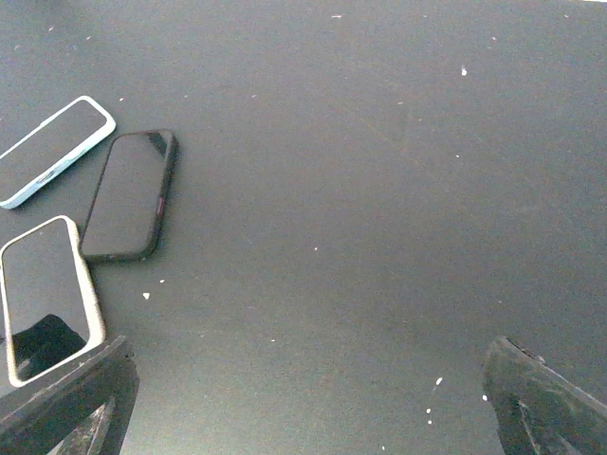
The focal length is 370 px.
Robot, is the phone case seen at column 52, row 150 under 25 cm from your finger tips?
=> no
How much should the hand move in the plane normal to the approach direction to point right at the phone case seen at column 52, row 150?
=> left 29.0 cm and down 3.0 cm
